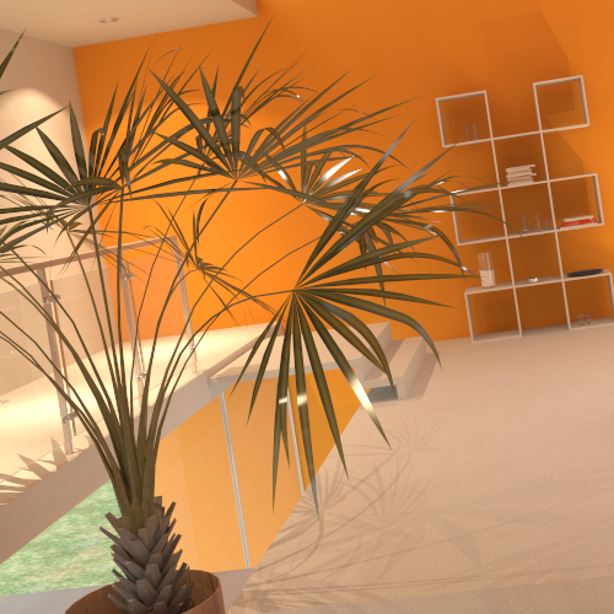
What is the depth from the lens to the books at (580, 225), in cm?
876.5
